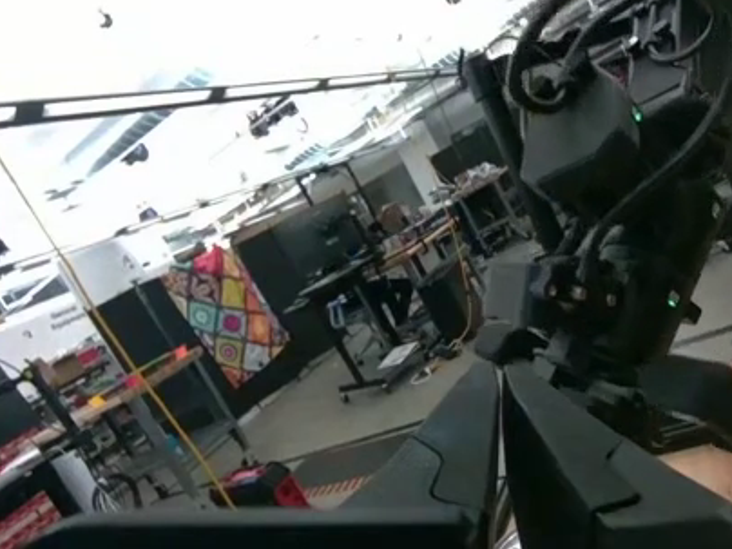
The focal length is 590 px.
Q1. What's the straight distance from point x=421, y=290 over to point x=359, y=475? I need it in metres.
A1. 1.73 meters

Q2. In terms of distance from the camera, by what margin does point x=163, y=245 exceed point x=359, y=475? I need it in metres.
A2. 2.11 meters

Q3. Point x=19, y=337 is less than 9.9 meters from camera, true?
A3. yes

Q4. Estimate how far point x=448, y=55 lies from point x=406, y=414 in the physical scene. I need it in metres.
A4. 3.06 meters

